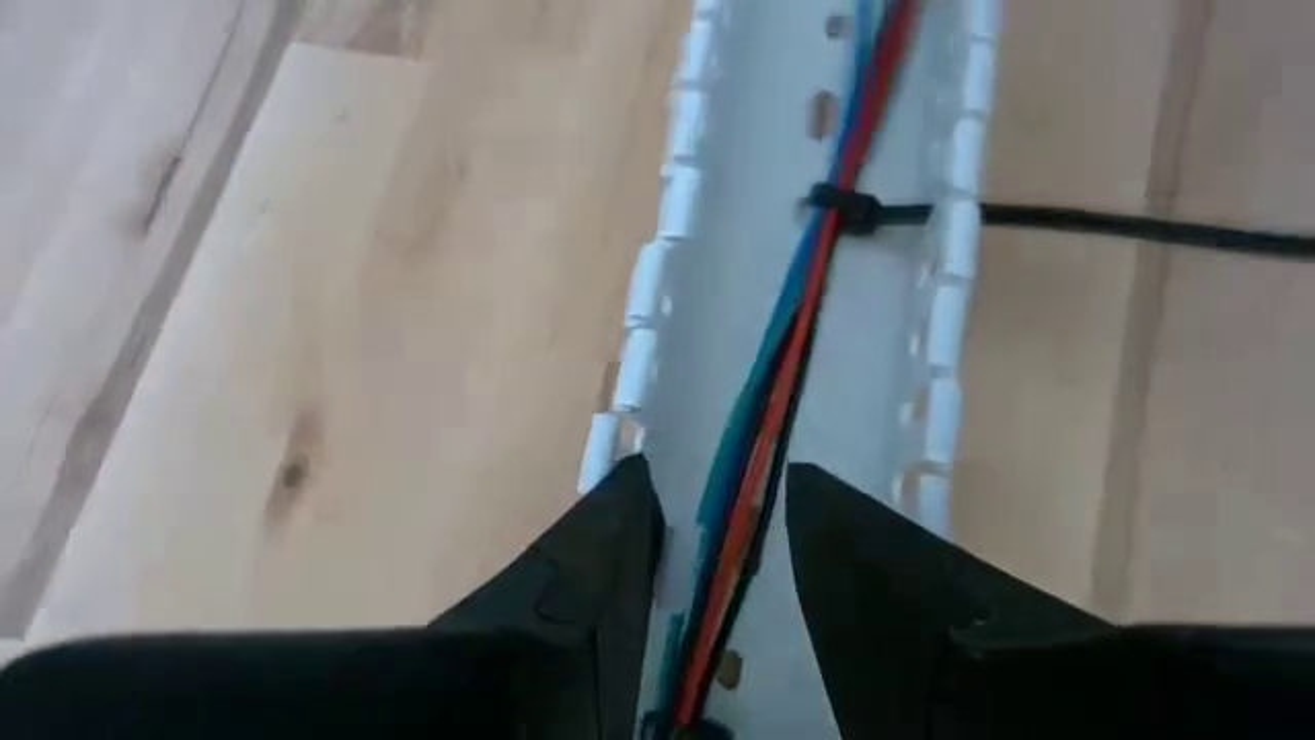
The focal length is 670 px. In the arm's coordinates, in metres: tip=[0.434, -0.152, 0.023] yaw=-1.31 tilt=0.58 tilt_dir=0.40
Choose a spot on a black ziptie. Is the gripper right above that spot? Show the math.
Black ziptie: pixel (843, 210)
Spot straight below the gripper: (725, 497)
Gap right in the picture ≈ 0.025 m
Gap up in the picture ≈ 0.056 m
Picture right, in the arm's axes = (cos(yaw), sin(yaw)) = (cos(-1.31), sin(-1.31)) = (0.258, -0.966)
Picture up, in the arm's axes = (-sin(yaw), cos(yaw)) = (0.966, 0.258)
Move = gap right * picture right + gap up * picture up = 0.025 * (0.258, -0.966) + 0.056 * (0.966, 0.258) = (0.061, -0.010) m
Goal = tip + move = (0.434, -0.152) + (0.061, -0.010) = (0.495, -0.162) m
Length of the move = sqrt(0.061^2 + (-0.010)^2) = 0.062 m
Lined up (within 0.02 m)? 0.062 >= 0.02, so no
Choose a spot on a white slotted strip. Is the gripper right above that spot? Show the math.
White slotted strip: pixel (679, 245)
Spot straight below the gripper: (725, 497)
Gap right in the picture ≈ -0.009 m
Gap up in the picture ≈ 0.049 m
Picture right, in the arm's axes = (cos(yaw), sin(yaw)) = (cos(-1.31), sin(-1.31)) = (0.258, -0.966)
Picture up, in the arm's axes = (-sin(yaw), cos(yaw)) = (0.966, 0.258)
Move = gap right * picture right + gap up * picture up = -0.009 * (0.258, -0.966) + 0.049 * (0.966, 0.258) = (0.045, 0.021) m
Goal = tip + move = (0.434, -0.152) + (0.045, 0.021) = (0.479, -0.131) m
Length of the move = sqrt(0.045^2 + 0.021^2) = 0.050 m
Lined up (within 0.02 m)? 0.050 >= 0.02, so no
